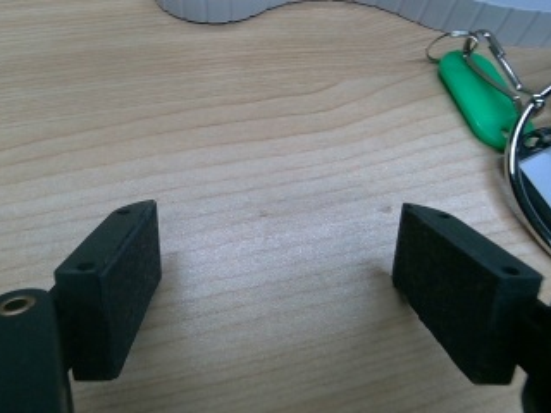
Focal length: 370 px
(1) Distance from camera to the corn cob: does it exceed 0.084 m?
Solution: I can't spot any corn cob.
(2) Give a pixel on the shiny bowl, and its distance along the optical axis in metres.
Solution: I don't see any shiny bowl in this image.
